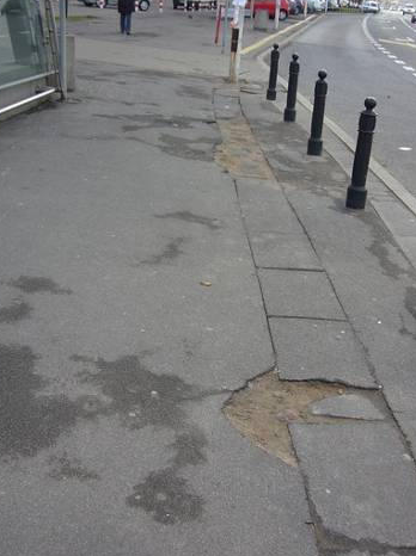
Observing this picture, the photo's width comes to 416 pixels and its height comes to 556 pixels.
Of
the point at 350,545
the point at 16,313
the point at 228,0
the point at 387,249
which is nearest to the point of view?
the point at 350,545

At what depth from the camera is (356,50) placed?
103ft

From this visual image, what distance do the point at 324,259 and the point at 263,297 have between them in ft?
3.66

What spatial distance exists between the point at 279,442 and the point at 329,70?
2025 cm

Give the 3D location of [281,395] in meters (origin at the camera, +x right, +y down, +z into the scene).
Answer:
(0.38, 0.60, 3.86)

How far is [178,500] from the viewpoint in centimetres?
295

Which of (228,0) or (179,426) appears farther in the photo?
(228,0)

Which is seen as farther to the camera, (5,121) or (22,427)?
(5,121)

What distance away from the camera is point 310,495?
3069mm

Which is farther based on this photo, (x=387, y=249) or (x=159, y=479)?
(x=387, y=249)

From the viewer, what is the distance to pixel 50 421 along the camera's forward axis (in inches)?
134

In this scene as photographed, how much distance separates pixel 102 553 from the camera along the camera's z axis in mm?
2635

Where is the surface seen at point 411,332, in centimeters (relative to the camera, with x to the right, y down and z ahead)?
(129, 34, 476)

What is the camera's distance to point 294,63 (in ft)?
38.5

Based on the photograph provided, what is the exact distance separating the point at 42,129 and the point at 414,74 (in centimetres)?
1633

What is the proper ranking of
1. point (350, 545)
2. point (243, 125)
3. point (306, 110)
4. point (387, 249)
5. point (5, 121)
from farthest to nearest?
1. point (306, 110)
2. point (243, 125)
3. point (5, 121)
4. point (387, 249)
5. point (350, 545)

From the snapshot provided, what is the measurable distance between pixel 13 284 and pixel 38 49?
24.0 ft

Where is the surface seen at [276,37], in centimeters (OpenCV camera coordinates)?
(314, -1100, 3427)

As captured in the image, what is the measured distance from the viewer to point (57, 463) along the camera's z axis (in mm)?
3118

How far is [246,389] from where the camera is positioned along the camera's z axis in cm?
388

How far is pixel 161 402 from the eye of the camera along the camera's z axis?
3655 mm

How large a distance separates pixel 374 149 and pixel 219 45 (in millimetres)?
17450

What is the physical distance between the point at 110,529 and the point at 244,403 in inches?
45.7
